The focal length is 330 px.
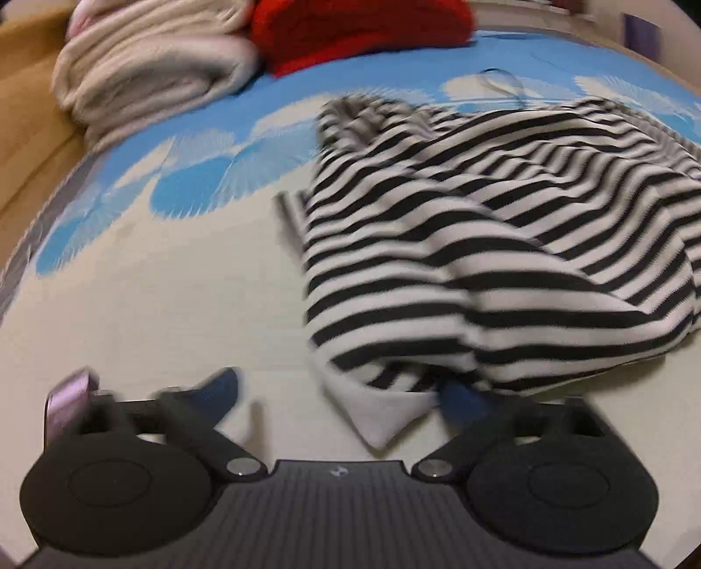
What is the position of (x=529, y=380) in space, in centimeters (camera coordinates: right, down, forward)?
(8.1, 3.7, 12.0)

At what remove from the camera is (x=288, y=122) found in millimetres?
446

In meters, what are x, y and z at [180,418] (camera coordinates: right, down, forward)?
(-0.043, 0.034, 0.077)

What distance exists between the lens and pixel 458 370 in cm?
12.9

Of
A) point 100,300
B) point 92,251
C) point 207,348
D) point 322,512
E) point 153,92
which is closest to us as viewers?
point 322,512

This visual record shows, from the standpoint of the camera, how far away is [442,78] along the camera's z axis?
1.585 ft

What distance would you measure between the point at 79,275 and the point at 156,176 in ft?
0.684

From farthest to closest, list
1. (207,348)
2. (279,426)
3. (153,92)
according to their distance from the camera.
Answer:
(153,92) → (207,348) → (279,426)

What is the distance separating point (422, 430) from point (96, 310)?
32.3cm

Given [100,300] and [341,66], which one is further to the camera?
[341,66]

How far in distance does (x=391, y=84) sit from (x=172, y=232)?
44.6 centimetres

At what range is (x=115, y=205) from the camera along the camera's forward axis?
420 mm

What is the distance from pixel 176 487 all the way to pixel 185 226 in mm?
319

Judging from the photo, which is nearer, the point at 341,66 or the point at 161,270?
the point at 161,270

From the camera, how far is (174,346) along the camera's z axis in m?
0.220

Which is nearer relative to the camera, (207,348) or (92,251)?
(207,348)

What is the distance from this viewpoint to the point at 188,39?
1.850ft

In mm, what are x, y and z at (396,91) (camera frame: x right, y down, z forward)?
(93, -334, 460)

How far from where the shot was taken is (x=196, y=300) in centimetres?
24.6

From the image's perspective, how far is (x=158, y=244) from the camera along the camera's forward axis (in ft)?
1.021

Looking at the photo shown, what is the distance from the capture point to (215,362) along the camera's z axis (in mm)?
205

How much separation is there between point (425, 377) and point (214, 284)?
7.38 inches

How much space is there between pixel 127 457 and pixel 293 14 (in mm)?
859
